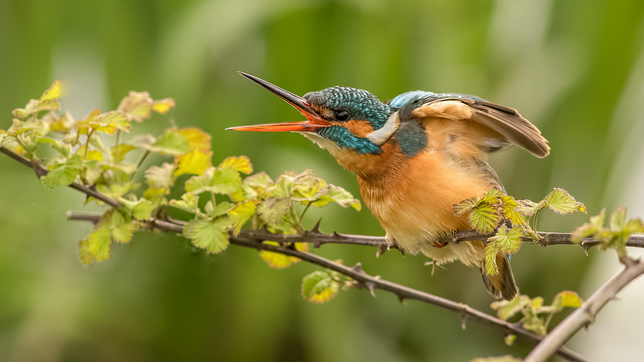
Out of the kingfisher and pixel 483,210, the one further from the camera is the kingfisher.
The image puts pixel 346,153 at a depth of 30.3 cm.
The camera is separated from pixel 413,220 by 30.1 cm.
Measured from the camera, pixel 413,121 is 31.0 cm away.
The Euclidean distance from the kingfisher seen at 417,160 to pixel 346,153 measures 3.2 cm.
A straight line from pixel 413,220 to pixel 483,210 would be 6.2 cm long.
